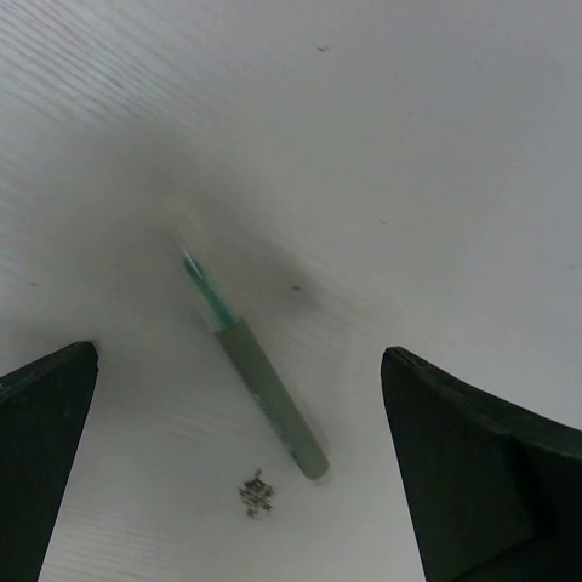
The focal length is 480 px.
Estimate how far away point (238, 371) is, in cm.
16.8
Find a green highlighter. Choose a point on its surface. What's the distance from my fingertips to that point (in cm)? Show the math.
Where the fingertips would meet: at (236, 352), depth ~ 14.9 cm
Green highlighter: at (227, 324), depth ~ 16.0 cm
Ahead = object depth - fingertip depth = 16.0 - 14.9 = 1.1 cm
Right of the fingertips ~ -0.3 cm
Down from the fingertips ~ -0.8 cm
Straight-line distance = sqrt(ahead**2 + right**2 + down**2) = sqrt(1.1**2 + (-0.3)**2 + (-0.8)**2) = 1.4 cm
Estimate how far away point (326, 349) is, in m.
0.177
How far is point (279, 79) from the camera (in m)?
0.141
